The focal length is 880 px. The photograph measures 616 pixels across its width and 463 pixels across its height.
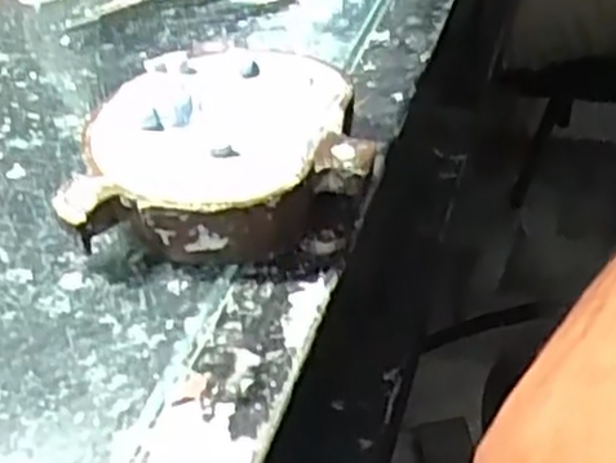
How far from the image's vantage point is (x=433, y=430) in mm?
1152

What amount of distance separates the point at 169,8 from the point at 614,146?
1337 millimetres

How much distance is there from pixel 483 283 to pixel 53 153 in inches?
38.27

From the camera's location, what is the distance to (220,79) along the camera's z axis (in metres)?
0.325

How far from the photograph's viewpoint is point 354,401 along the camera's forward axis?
407 mm

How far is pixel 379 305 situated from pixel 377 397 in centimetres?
4.9

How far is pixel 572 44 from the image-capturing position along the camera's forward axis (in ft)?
3.386

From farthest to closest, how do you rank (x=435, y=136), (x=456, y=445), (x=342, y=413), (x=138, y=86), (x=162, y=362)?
(x=456, y=445), (x=435, y=136), (x=342, y=413), (x=138, y=86), (x=162, y=362)

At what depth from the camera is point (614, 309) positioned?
19.3 cm

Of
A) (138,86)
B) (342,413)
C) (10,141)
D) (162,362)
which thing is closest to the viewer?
(162,362)

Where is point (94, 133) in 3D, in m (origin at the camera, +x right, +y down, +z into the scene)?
(-0.073, -0.034, 0.304)

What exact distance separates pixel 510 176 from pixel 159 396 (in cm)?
95.7

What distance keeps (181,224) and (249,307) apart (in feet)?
0.109

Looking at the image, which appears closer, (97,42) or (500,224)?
(97,42)

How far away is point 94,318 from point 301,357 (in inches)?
2.60

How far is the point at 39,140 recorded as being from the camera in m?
0.359

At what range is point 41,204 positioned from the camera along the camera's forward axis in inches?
12.62

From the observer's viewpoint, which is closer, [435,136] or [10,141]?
[10,141]

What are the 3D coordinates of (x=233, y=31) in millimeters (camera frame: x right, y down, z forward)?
(-36, -97, 426)

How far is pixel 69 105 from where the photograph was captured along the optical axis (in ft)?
1.240

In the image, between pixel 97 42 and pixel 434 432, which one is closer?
pixel 97 42

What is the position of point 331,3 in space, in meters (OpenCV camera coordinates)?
(0.012, -0.114, 0.437)

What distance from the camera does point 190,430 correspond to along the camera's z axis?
238 mm
